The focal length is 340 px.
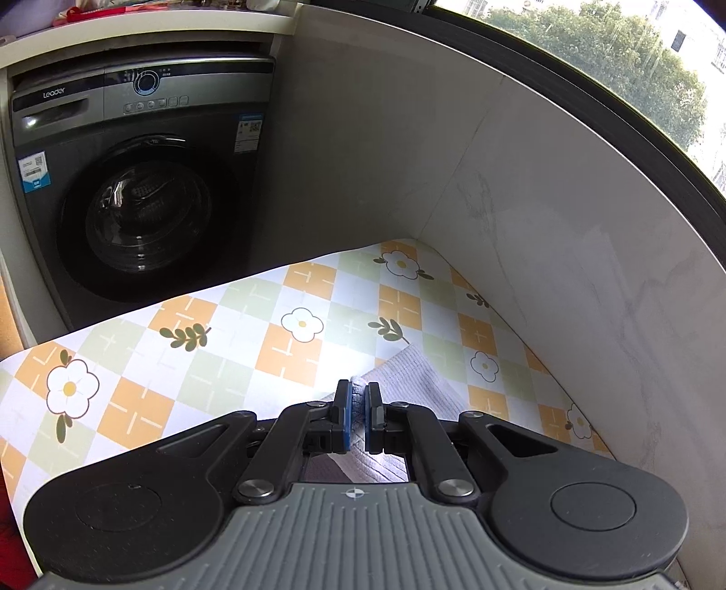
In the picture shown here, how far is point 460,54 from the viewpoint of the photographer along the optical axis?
0.340 metres

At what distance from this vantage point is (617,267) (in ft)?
0.986

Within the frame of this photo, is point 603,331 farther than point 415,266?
No

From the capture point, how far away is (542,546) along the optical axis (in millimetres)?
40

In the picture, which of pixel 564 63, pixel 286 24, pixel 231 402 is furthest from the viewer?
pixel 286 24

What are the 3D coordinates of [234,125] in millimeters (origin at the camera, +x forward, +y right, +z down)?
(632, -270, -393)

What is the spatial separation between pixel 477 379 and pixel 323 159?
0.485 m

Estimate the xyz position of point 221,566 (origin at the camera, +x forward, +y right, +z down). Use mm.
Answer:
(38, -21, 40)

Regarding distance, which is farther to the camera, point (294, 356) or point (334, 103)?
point (334, 103)

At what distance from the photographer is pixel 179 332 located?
27.3 centimetres

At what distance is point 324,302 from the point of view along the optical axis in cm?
35.6

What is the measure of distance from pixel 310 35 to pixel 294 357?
0.613 metres

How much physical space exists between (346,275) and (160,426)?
10.16 inches

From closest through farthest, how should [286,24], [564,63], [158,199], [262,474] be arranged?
[262,474], [564,63], [286,24], [158,199]

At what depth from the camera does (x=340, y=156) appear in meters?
0.573

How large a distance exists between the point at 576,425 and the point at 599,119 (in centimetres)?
38.7

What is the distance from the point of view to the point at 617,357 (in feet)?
1.070

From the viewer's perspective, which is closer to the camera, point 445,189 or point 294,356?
point 294,356

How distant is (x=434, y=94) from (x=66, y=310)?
97.0 centimetres

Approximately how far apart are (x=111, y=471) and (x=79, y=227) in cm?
74.1

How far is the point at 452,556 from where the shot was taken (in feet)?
0.138

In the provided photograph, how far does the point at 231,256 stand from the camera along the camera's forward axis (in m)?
0.882

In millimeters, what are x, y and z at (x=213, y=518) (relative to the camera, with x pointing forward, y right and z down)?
(48, -26, 37)
